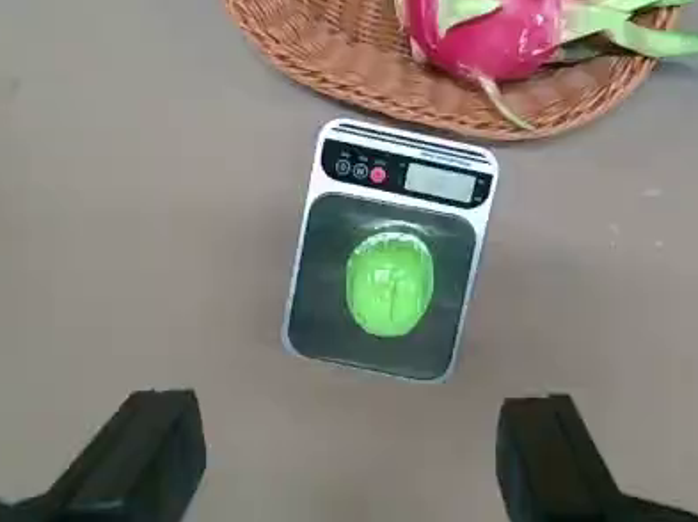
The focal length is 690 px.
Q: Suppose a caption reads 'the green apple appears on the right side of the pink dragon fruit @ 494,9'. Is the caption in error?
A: yes
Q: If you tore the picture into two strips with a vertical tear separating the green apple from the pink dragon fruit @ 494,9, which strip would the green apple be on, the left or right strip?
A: left
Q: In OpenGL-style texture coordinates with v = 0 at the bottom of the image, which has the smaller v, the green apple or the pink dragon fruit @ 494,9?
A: the green apple
